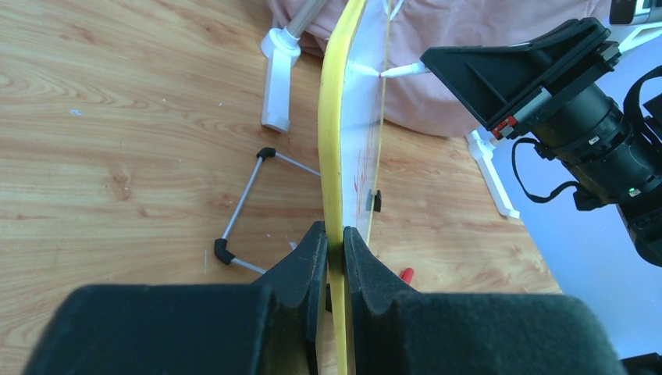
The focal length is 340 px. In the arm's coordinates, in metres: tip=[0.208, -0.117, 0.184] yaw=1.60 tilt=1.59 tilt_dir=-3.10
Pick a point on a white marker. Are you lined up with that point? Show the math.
White marker: at (417, 68)
Spot straight below the gripper: (335, 232)
Gap right in the picture ≈ 0.068 m
Gap up in the picture ≈ 0.185 m
Picture right, in the arm's axes = (cos(yaw), sin(yaw)) = (cos(1.60), sin(1.60)) = (-0.029, 1.000)
Picture up, in the arm's axes = (-sin(yaw), cos(yaw)) = (-1.000, -0.029)
Move = gap right * picture right + gap up * picture up = 0.068 * (-0.029, 1.000) + 0.185 * (-1.000, -0.029) = (-0.187, 0.063) m
New position = tip + move = (0.208, -0.117) + (-0.187, 0.063) = (0.021, -0.054) m
Distance to move = sqrt((-0.187)^2 + 0.063^2) = 0.197 m
Lined up (within 0.02 m)? 0.197 >= 0.02, so no
